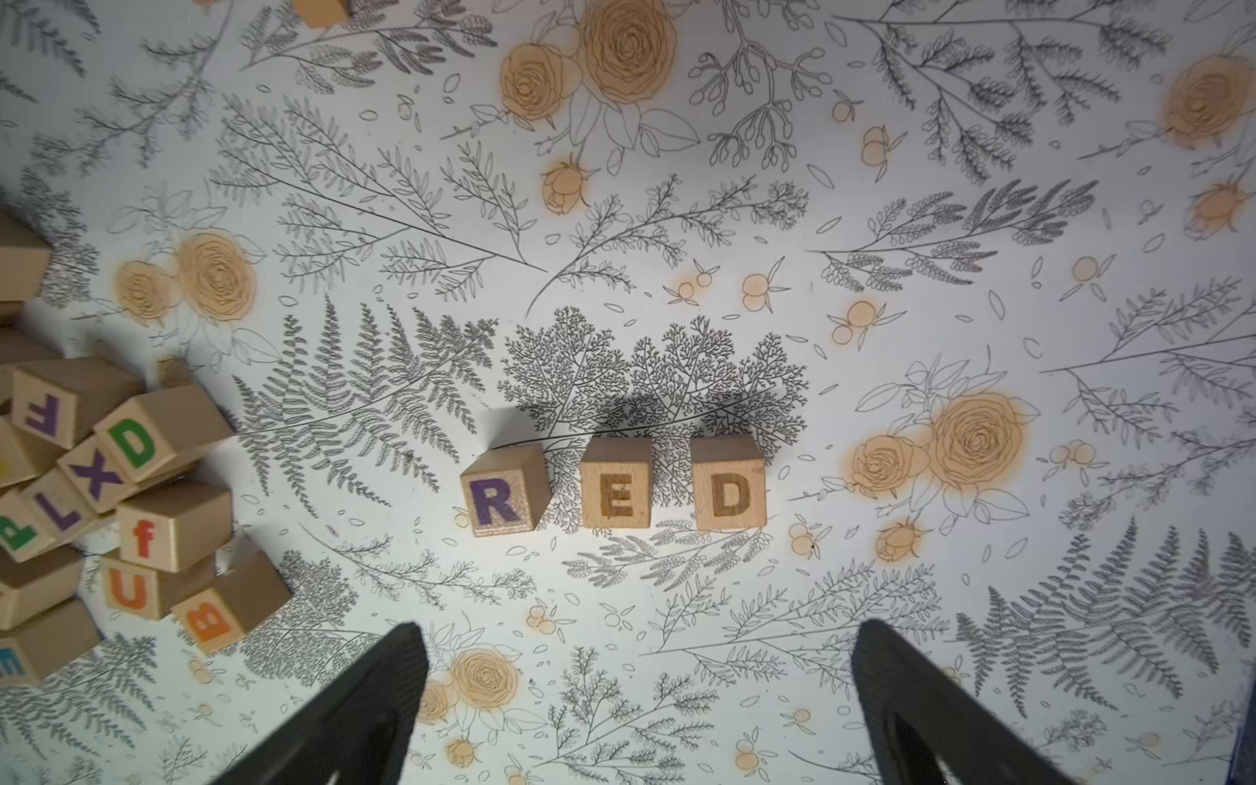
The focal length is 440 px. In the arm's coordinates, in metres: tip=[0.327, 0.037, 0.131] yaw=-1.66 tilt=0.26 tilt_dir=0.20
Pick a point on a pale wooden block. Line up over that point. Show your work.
Pale wooden block: at (617, 459)
Going straight down, the gripper lands at: (653, 471)
Gap right in the image ≈ -0.016 m
Gap up in the image ≈ 0.006 m
Image right, in the arm's axes = (cos(yaw), sin(yaw)) = (cos(-1.66), sin(-1.66)) = (-0.089, -0.996)
Image up, in the arm's axes = (-sin(yaw), cos(yaw)) = (0.996, -0.089)
Move = gap right · image right + gap up · image up = -0.016 · (-0.089, -0.996) + 0.006 · (0.996, -0.089) = (0.007, 0.015) m
Target = tip + move = (0.327, 0.037) + (0.007, 0.015) = (0.334, 0.052) m
Distance to move = √(0.007² + 0.015²) = 0.017 m
Lined up already (within 0.02 m)? 0.017 < 0.02, so yes
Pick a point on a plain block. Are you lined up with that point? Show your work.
Plain block: at (176, 519)
Going straight down, the gripper lands at: (653, 471)
Gap right in the image ≈ -0.227 m
Gap up in the image ≈ -0.028 m
Image right, in the arm's axes = (cos(yaw), sin(yaw)) = (cos(-1.66), sin(-1.66)) = (-0.089, -0.996)
Image up, in the arm's axes = (-sin(yaw), cos(yaw)) = (0.996, -0.089)
Move = gap right · image right + gap up · image up = -0.227 · (-0.089, -0.996) + (-0.028) · (0.996, -0.089) = (-0.008, 0.229) m
Target = tip + move = (0.327, 0.037) + (-0.008, 0.229) = (0.319, 0.266) m
Distance to move = √((-0.008)² + 0.229²) = 0.229 m
Lined up (within 0.02 m)? 0.229 ≥ 0.02, so no
